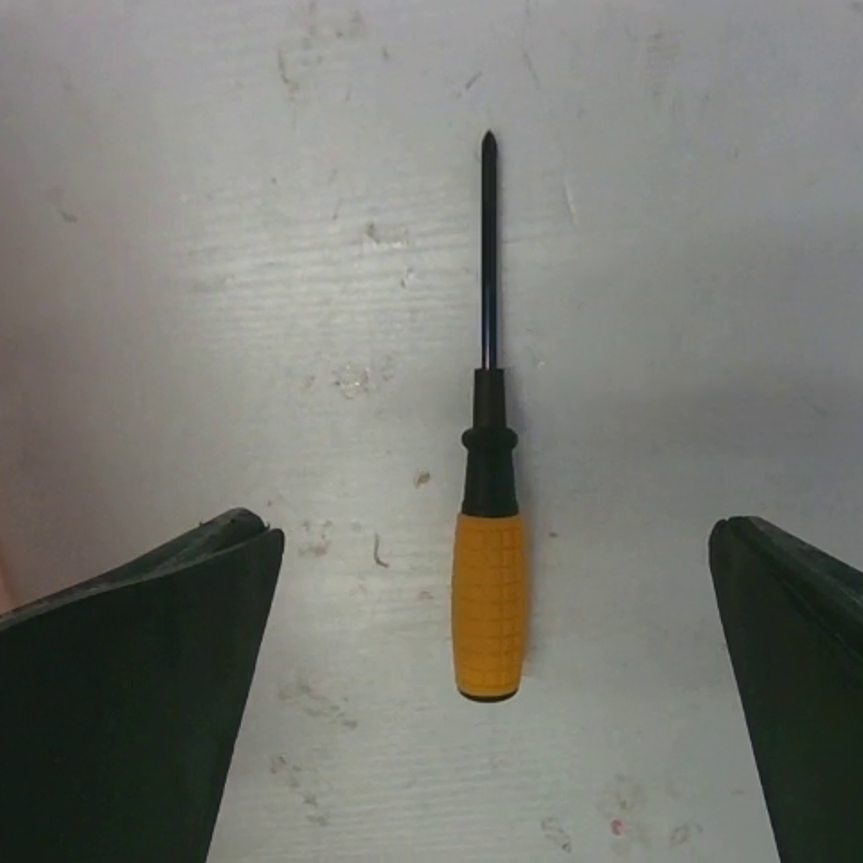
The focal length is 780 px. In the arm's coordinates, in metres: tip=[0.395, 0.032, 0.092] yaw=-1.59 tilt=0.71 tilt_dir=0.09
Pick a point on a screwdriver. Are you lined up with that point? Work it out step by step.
Screwdriver: pixel (488, 588)
Spot straight below the gripper: (519, 449)
Gap right in the image: about -0.007 m
Gap up in the image: about -0.038 m
Image right, in the arm's axes = (cos(yaw), sin(yaw)) = (cos(-1.59), sin(-1.59)) = (-0.019, -1.000)
Image up, in the arm's axes = (-sin(yaw), cos(yaw)) = (1.000, -0.019)
Move = gap right * image right + gap up * image up = -0.007 * (-0.019, -1.000) + (-0.038) * (1.000, -0.019) = (-0.038, 0.008) m
New position = tip + move = (0.395, 0.032) + (-0.038, 0.008) = (0.357, 0.040) m
Length of the move = sqrt((-0.038)^2 + 0.008^2) = 0.039 m
Lined up (within 0.02 m)? 0.039 >= 0.02, so no
